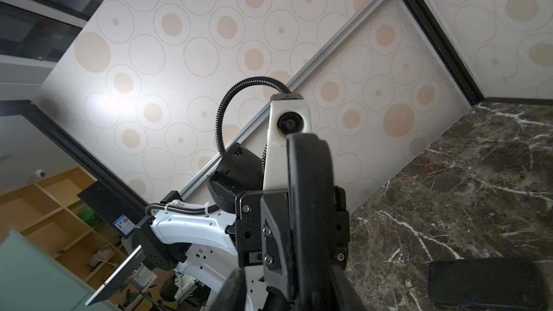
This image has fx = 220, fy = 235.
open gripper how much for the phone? 7.3 centimetres
